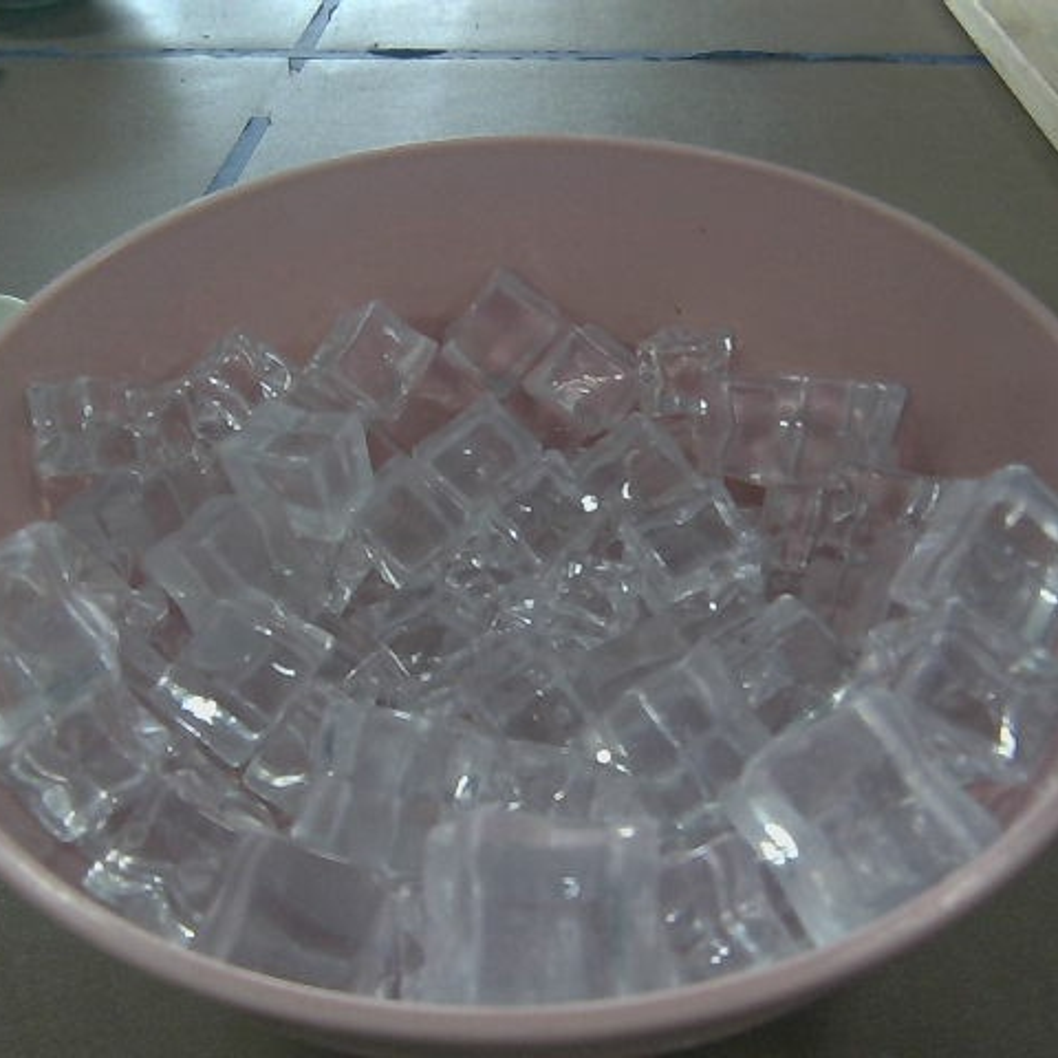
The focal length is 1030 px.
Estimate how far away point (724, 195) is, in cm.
23.1
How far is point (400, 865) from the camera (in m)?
0.146
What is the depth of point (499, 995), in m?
0.116
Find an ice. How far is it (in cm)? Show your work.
Position in the image: (854, 821)
Endpoints: (769, 868), (925, 763)
Apparent size = sqrt((925 - 769)**2 + (868 - 763)**2) = 188 px
Real size ~ 2.4 cm
Distance from the camera = focal length * real size / apparent size = 1030 * 2.4 / 188 = 13.1 cm
